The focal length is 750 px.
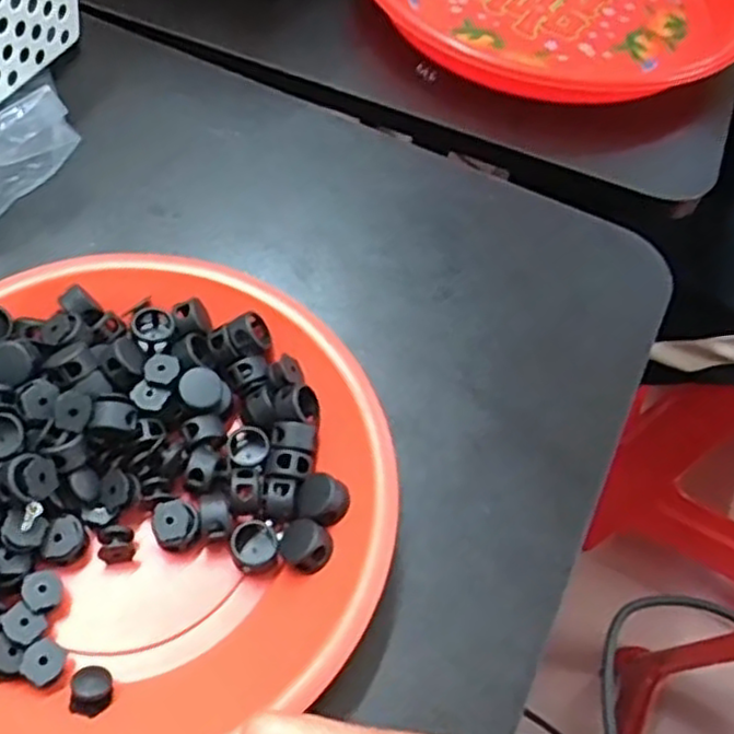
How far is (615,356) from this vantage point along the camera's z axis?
346mm

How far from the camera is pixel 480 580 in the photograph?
28.1 cm

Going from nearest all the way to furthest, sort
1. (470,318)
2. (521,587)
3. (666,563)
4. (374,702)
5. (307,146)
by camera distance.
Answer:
(374,702) < (521,587) < (470,318) < (307,146) < (666,563)

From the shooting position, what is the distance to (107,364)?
0.274m

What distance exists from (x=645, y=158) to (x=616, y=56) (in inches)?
2.91

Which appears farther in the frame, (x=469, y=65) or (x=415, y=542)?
(x=469, y=65)

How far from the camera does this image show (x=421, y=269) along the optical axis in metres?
0.361

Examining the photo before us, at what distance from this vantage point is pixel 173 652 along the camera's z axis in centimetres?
25.3

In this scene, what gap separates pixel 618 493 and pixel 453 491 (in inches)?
28.83

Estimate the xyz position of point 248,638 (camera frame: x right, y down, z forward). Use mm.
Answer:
(-40, 91, 254)

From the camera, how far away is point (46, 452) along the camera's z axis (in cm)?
25.4

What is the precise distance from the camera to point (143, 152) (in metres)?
0.370

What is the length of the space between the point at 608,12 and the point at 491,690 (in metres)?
0.398

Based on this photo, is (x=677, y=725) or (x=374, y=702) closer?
(x=374, y=702)

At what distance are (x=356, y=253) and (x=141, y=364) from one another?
12.8 centimetres

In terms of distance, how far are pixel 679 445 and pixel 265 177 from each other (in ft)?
2.213

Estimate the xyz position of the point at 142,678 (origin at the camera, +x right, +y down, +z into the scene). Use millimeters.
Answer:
(-74, 103, 246)

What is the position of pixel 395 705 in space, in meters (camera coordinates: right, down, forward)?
(0.009, 0.112, 0.255)

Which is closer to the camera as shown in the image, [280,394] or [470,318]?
[280,394]

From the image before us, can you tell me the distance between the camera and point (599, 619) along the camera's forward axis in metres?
1.077

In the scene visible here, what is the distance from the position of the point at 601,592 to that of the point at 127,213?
92.3 cm

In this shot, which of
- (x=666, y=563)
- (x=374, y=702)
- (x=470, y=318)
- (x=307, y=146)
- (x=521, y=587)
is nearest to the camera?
(x=374, y=702)

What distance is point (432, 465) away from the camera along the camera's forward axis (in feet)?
0.994
